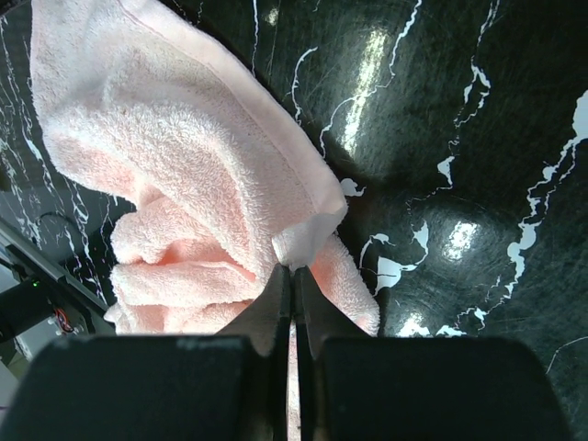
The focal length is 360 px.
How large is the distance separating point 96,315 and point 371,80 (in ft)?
1.526

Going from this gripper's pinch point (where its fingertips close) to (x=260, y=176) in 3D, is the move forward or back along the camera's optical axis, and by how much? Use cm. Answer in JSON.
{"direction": "forward", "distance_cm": 2.2}

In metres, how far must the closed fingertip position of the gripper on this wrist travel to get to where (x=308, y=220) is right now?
0.023

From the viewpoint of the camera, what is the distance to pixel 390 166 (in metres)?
0.159

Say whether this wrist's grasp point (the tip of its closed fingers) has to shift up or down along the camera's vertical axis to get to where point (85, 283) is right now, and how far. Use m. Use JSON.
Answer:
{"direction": "down", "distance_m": 0.054}

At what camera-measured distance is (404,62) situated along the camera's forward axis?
13.7cm

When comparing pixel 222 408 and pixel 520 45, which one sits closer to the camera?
pixel 222 408

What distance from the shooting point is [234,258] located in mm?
198

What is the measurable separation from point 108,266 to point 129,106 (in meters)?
0.243

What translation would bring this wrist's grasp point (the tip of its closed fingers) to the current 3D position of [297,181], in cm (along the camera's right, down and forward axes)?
(0.2, -4.0, 2.7)

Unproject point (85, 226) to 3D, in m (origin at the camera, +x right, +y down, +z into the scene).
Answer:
(-0.218, 0.002, 0.367)

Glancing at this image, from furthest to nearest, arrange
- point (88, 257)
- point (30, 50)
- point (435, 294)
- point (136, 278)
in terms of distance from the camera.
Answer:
1. point (88, 257)
2. point (30, 50)
3. point (136, 278)
4. point (435, 294)

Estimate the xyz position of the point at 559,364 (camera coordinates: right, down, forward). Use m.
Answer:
(0.114, 0.061, 0.155)

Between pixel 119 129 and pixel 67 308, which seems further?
pixel 67 308

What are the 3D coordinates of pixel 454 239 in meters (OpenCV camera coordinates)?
(0.068, 0.007, 0.157)

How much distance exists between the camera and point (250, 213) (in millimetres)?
173

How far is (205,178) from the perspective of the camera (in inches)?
7.39

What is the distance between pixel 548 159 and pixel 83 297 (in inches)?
20.49

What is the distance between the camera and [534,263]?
0.468 feet

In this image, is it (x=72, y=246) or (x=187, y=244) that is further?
(x=72, y=246)

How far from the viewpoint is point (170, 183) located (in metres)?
0.195

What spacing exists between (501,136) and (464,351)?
121 millimetres

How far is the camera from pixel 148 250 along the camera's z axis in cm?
22.7

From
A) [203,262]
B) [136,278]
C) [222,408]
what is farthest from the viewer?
[136,278]

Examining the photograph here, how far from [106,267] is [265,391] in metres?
0.391

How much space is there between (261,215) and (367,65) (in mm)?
80

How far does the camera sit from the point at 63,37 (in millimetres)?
236
